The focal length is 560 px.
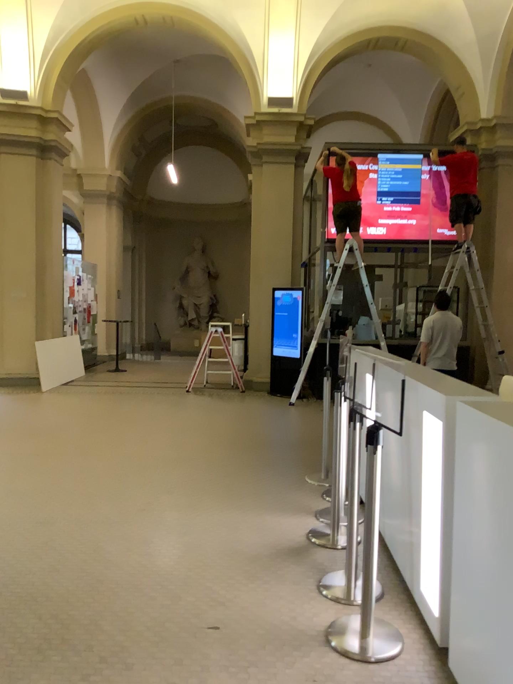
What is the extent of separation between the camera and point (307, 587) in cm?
302

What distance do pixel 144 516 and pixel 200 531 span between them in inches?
19.3

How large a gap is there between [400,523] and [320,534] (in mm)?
661

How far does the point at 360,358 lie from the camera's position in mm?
3002

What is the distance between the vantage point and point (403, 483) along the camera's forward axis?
3027 millimetres

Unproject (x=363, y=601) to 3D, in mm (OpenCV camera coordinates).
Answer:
(464, 1144, 2471)

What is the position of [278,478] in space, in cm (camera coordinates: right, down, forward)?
(17, 119, 486)

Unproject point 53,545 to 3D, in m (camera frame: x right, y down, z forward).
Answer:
(-1.26, 1.26, 3.47)

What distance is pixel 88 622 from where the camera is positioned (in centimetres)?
265

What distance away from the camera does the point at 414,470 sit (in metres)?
2.82

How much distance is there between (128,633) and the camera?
2.57 meters

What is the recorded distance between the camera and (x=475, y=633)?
6.57 feet

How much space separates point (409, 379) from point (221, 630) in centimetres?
149

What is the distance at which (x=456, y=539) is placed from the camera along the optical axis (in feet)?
7.11

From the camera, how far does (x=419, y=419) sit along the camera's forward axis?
107 inches
